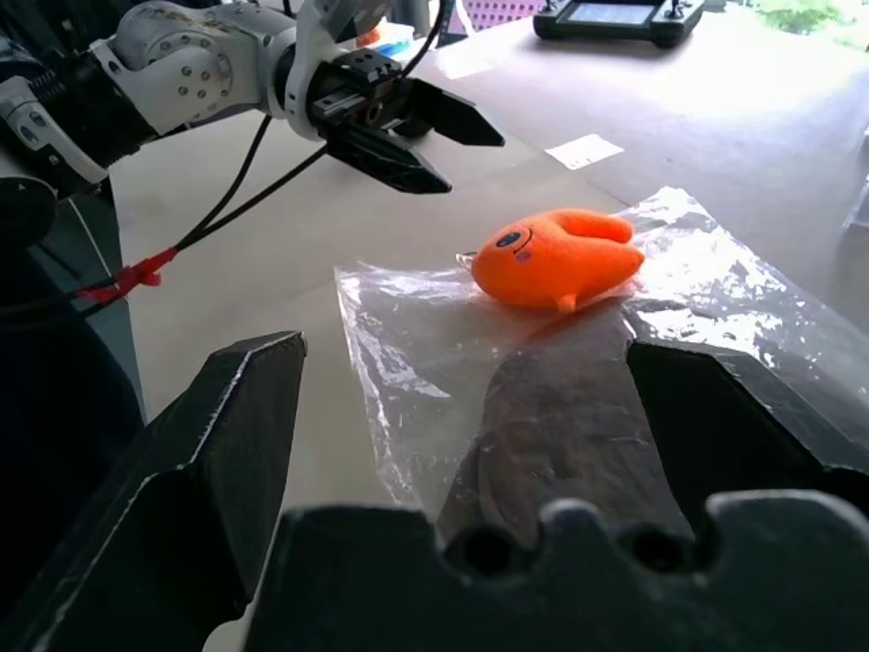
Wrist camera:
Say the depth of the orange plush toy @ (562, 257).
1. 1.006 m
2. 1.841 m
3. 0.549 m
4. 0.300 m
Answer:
4
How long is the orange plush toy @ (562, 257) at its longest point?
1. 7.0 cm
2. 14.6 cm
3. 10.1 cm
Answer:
3
